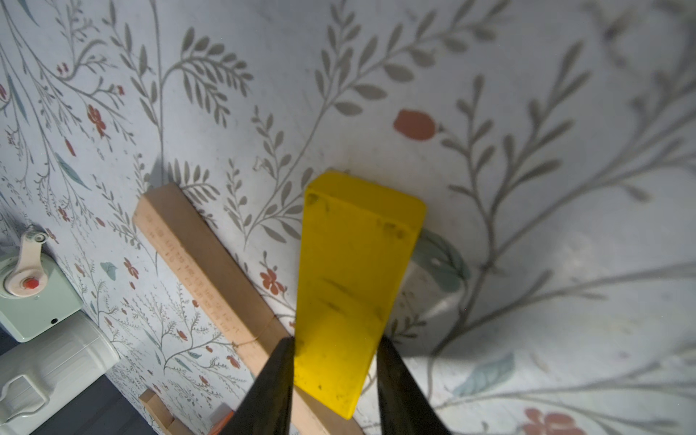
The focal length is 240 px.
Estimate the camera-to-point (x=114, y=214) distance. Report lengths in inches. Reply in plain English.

Measured from the camera, point (x=114, y=214) is 6.2 inches away.

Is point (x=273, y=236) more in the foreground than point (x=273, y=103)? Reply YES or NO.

NO.

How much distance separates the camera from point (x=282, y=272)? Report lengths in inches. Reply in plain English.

In this image, the depth of point (x=282, y=272) is roughly 4.1 inches.

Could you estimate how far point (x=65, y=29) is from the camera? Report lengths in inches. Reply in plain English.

The z-distance from the camera to point (x=65, y=29) is 4.0 inches.

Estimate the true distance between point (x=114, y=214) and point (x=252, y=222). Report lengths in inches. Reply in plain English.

Taking depth into account, point (x=114, y=214) and point (x=252, y=222) are 4.9 inches apart.

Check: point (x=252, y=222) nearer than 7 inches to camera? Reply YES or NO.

YES.

